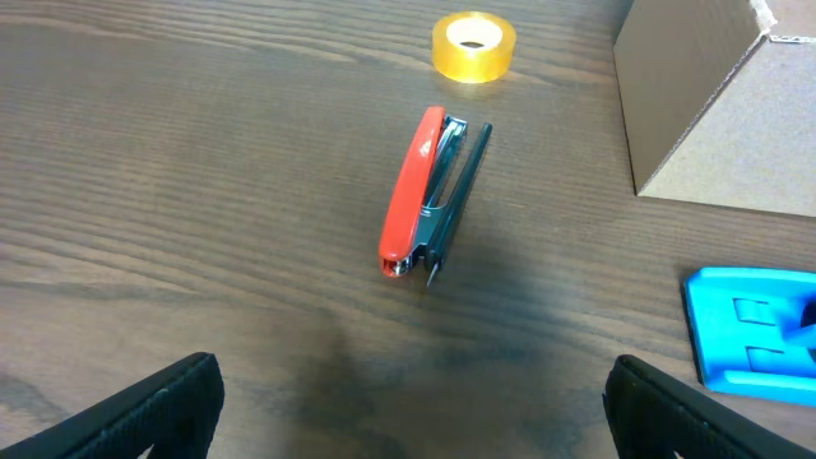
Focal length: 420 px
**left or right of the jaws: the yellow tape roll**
Right

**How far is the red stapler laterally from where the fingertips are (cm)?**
Right: 0.5 centimetres

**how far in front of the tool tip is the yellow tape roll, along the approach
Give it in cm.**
24.1 centimetres

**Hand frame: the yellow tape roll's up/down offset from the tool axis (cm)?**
Up: 6.7 centimetres

